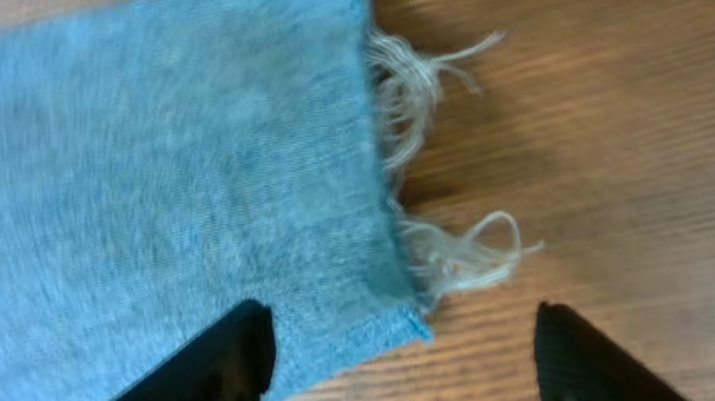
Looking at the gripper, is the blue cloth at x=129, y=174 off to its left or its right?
left

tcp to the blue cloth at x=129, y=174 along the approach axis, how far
68 mm

